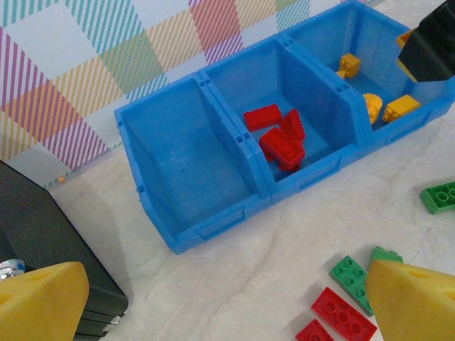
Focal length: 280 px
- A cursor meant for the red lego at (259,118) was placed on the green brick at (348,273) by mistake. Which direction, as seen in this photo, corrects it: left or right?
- Left.
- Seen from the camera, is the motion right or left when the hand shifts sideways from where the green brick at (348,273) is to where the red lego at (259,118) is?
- Left.
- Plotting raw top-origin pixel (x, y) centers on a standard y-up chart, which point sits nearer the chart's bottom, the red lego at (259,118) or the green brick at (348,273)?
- The red lego.
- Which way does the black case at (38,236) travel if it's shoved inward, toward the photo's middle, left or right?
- Right.
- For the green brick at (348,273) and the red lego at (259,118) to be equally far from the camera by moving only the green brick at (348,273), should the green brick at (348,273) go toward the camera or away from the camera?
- Away from the camera.
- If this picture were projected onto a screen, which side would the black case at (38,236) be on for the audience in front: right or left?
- Left.
